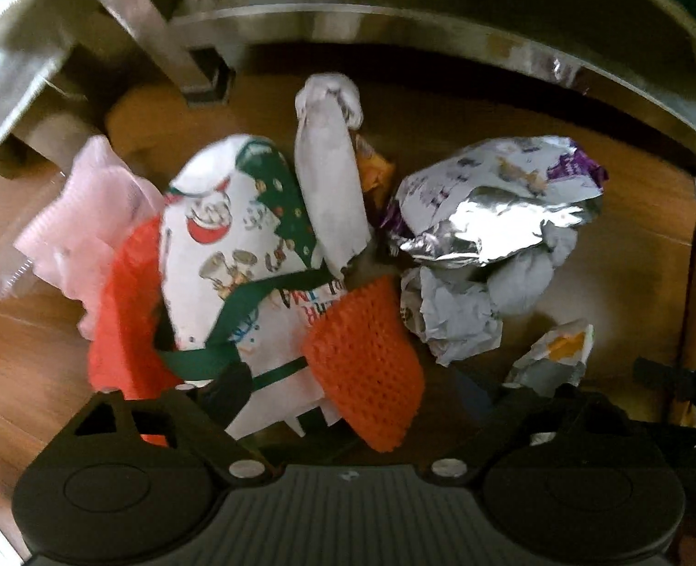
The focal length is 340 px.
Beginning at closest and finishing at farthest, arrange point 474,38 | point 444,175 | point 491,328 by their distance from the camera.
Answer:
point 474,38 < point 444,175 < point 491,328

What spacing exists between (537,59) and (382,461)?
1.021ft

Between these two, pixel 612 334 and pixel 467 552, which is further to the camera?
pixel 612 334

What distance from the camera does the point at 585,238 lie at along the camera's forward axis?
0.832 feet

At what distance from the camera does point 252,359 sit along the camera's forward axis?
0.168 meters

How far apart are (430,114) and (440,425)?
25.1 centimetres

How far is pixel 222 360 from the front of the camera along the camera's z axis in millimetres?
161

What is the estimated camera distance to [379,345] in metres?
0.198

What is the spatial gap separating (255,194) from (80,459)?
0.514 feet

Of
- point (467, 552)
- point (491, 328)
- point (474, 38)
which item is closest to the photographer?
point (467, 552)

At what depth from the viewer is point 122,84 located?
240mm

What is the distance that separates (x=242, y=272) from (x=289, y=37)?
0.142m

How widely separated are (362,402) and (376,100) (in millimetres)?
222

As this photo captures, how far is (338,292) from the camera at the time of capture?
213 mm

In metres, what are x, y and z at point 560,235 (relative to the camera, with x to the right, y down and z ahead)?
(0.142, -0.032, 0.197)

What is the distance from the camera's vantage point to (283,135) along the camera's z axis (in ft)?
0.814

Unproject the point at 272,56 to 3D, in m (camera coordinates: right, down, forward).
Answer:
(-0.065, -0.195, 0.245)

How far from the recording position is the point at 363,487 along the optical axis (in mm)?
55

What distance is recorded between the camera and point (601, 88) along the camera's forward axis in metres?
0.159

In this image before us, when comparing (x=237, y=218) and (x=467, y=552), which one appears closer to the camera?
(x=467, y=552)

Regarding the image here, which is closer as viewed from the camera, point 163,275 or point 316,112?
point 163,275

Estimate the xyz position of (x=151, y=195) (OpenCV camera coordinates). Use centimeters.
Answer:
(-12.7, -5.7, 19.3)

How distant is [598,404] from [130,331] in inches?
8.59
